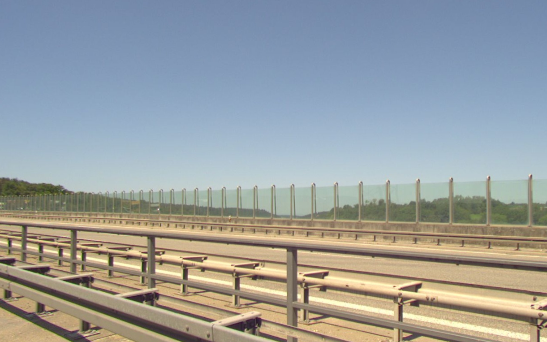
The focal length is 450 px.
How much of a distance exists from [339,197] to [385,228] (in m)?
4.05

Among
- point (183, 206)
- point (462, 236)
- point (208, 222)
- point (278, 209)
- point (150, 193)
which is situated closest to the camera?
point (462, 236)

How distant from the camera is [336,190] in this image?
29252 mm

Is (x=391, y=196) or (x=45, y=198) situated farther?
(x=45, y=198)

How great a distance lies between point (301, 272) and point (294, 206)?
2032cm

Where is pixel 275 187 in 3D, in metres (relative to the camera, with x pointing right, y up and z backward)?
(0.21, -1.20, -33.70)

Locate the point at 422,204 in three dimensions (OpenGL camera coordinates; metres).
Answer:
(8.48, -1.83, -24.84)

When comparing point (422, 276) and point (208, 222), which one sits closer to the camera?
point (422, 276)

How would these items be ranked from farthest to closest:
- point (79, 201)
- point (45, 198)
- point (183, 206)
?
point (45, 198) > point (79, 201) > point (183, 206)

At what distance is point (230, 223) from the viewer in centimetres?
3682

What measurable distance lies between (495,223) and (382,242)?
21.7 feet

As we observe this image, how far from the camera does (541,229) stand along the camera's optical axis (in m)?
20.3

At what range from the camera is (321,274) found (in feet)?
37.0

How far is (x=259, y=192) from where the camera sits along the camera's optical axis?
35.2 m

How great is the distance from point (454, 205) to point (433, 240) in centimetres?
227

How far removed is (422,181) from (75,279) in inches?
799

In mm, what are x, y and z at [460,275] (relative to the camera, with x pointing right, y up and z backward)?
(5122, -2767, -11758)

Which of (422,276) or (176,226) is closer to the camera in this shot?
(422,276)

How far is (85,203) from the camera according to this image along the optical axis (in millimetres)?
57901

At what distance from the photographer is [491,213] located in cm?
2213

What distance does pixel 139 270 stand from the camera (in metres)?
11.7

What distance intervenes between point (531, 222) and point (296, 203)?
15.7 metres

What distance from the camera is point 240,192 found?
36.4 metres
